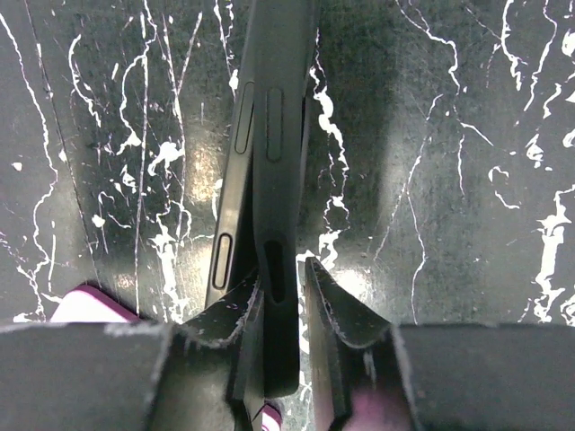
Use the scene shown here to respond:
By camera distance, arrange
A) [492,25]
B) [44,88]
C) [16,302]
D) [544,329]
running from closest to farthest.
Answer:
[544,329] < [492,25] < [44,88] < [16,302]

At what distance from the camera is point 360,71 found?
0.495 feet

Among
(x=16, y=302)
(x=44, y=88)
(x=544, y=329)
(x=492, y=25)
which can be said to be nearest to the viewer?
(x=544, y=329)

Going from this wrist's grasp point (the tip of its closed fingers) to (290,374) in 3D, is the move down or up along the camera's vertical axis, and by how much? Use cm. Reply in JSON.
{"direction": "down", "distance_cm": 3.3}

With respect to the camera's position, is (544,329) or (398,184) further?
(398,184)

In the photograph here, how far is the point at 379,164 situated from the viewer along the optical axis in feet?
0.530

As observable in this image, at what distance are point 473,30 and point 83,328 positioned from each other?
168 mm

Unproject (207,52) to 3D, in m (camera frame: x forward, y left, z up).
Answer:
(0.155, 0.037, 0.074)

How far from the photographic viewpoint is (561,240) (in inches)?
6.42

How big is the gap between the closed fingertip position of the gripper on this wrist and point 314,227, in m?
0.031

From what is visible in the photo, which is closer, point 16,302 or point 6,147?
point 6,147

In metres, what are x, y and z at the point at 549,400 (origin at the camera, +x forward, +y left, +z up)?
(0.030, -0.022, -0.016)

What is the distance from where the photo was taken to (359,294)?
0.181 m

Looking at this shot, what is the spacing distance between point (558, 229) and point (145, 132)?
19.9 cm

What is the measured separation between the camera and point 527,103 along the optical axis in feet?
0.485

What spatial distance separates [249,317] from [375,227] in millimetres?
97

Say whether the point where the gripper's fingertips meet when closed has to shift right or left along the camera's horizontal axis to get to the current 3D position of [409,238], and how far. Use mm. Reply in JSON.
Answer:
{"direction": "right", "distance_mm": 59}

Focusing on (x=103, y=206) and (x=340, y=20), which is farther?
(x=103, y=206)

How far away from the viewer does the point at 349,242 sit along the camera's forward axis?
0.174 metres

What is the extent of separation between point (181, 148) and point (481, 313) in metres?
0.170

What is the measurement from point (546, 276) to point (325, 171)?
0.119 m

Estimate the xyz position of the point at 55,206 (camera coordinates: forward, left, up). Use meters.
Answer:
(0.184, 0.125, 0.007)

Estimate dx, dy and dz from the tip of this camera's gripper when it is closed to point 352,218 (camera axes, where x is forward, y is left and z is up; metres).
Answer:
(0.021, -0.031, 0.020)

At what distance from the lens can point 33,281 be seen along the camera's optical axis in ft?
0.654

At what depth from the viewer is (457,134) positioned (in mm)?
154

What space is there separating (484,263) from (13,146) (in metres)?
0.242

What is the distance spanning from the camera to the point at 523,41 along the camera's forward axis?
14.2cm
